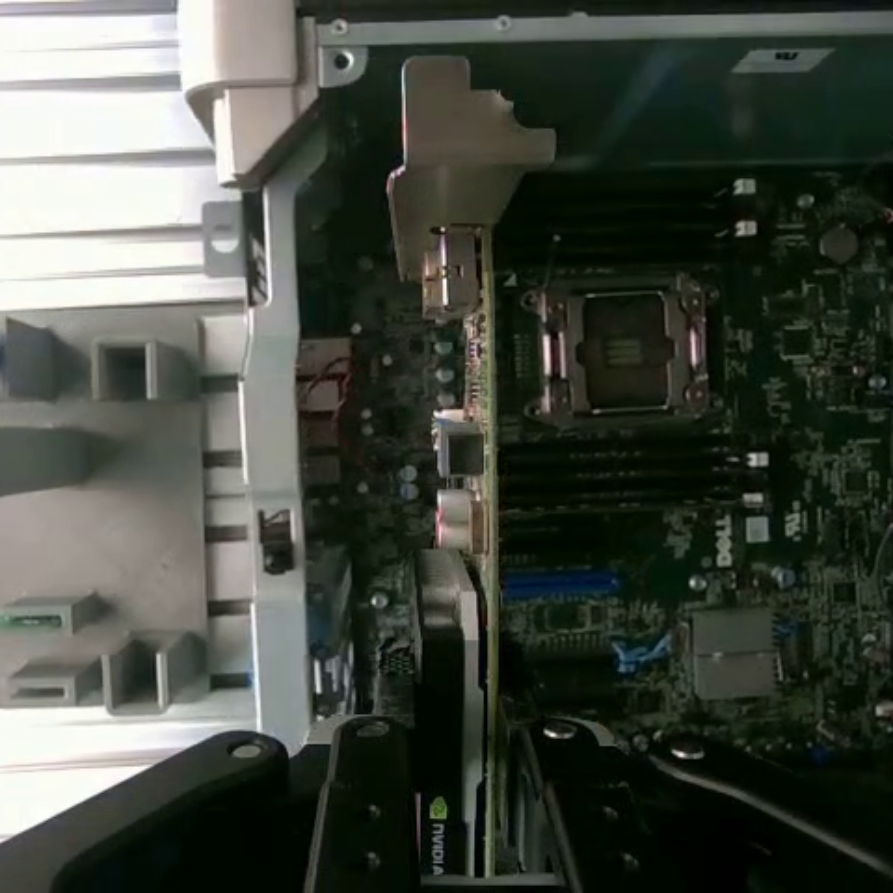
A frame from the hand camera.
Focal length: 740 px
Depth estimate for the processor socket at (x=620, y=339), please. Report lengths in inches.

15 inches from the camera.

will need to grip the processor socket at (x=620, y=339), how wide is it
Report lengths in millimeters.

Close to 84 millimeters.

